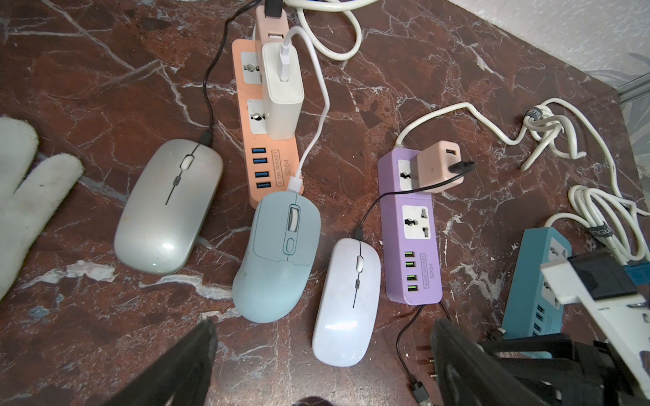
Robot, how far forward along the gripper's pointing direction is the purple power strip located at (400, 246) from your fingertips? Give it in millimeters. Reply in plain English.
To be level with the purple power strip located at (400, 246), the gripper must still advance 129 millimeters.

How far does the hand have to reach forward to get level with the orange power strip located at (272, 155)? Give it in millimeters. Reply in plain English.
The approach depth from the fingertips to the orange power strip located at (272, 155) is about 147 millimeters.

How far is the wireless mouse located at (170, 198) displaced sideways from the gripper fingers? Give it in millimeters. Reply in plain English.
To line the gripper up with the wireless mouse located at (170, 198), it needs to move 124 millimeters left.

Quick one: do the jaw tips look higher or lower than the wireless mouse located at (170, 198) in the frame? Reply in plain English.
The jaw tips are lower in the frame.

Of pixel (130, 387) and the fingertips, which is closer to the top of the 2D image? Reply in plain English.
The fingertips are closer to the top edge than pixel (130, 387).

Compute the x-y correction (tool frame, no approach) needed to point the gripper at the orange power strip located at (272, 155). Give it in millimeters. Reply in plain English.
Aligning the claw with the orange power strip located at (272, 155) in the gripper frame takes 48 millimeters left and 27 millimeters up.

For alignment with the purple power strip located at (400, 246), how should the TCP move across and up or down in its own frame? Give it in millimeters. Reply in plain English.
The sideways and vertical offset from the gripper's axis to the purple power strip located at (400, 246) is 80 millimeters right and 57 millimeters down.

